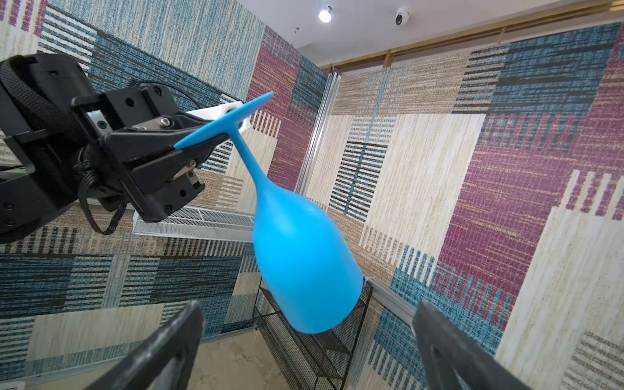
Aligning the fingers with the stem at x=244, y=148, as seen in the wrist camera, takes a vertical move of four centimetres up.
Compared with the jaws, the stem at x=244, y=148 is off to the left.
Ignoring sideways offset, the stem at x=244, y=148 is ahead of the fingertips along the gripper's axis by ten centimetres.
